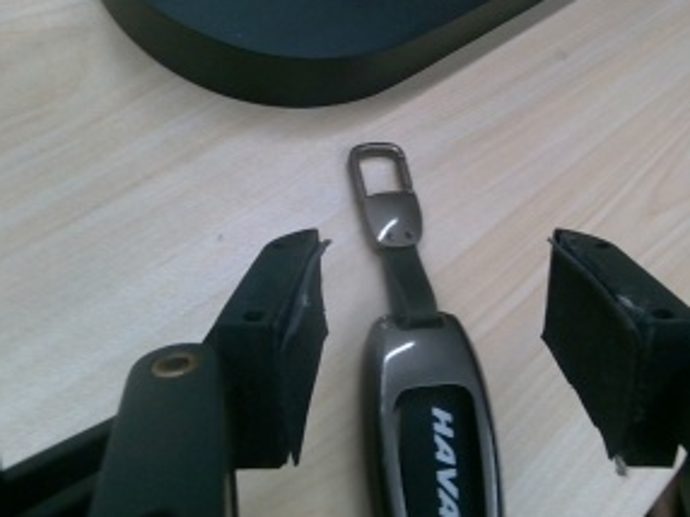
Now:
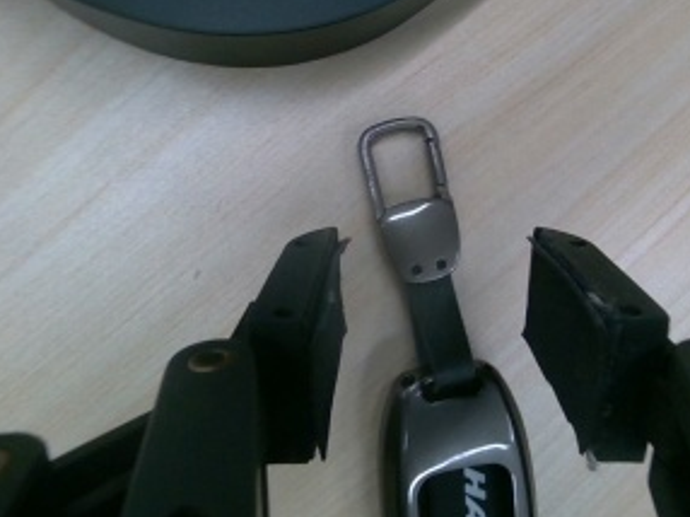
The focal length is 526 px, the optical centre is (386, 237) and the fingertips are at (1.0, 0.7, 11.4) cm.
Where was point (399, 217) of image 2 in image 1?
[378, 202]
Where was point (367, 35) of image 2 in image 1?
[356, 93]
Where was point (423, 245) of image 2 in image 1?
[395, 221]
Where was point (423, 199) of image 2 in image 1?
[395, 193]
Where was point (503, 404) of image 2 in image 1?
[462, 342]
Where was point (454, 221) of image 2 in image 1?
[419, 212]
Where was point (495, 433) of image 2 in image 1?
[457, 361]
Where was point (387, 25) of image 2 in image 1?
[370, 89]
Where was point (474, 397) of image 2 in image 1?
[437, 329]
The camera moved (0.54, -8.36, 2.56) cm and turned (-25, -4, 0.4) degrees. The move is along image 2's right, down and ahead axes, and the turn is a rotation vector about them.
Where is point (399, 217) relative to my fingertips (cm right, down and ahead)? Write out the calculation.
Match in image 1: (378, 202)
Lens distortion: small
Without the rotation = (378, 202) rotated by (25, 4, -0.4) degrees = (416, -53)
Parallax in y = -53 - 217 = -270 px
Pixels from centre = -53 - 237 = -290 px
Depth = (focal length * move down - pixels from centre * move ahead) / parallax = (526 * (-8.36) - (-290) * 2.56) / (-270) = (-4397.36 - (-742.4)) / (-270) = -3654.96 / (-270) = 13.5 cm
Right of the camera = (x - centre x) * depth / focal length = (399 - 386) * 13.5 / 526 = 0.3 cm
Down from the camera = (y - centre y) * depth / focal length = (217 - 237) * 13.5 / 526 = -0.5 cm
From the fingertips = (right, down, depth) - fingertips = (0.3, -0.5, 13.5) - (1.0, 0.7, 11.4) = (-0.7, -1.2, 2.1) cm
Between the fingers? no
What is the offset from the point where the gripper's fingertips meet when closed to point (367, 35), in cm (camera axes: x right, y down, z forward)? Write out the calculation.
Match in image 1: (356, 93)
Lens distortion: small
Without the rotation = (356, 93) rotated by (25, 4, -0.4) degrees = (388, -209)
Parallax in y = -209 - 35 = -244 px
Pixels from centre = -209 - 237 = -446 px
Depth = (focal length * move down - pixels from centre * move ahead) / parallax = (526 * (-8.36) - (-446) * 2.56) / (-244) = (-4397.36 - (-1141.76)) / (-244) = -3255.6 / (-244) = 13.3 cm
Right of the camera = (x - centre x) * depth / focal length = (367 - 386) * 13.3 / 526 = -0.5 cm
Down from the camera = (y - centre y) * depth / focal length = (35 - 237) * 13.3 / 526 = -5.1 cm
From the fingertips = (right, down, depth) - fingertips = (-0.5, -5.1, 13.3) - (1.0, 0.7, 11.4) = (-1.5, -5.8, 1.9) cm
Between the fingers? no
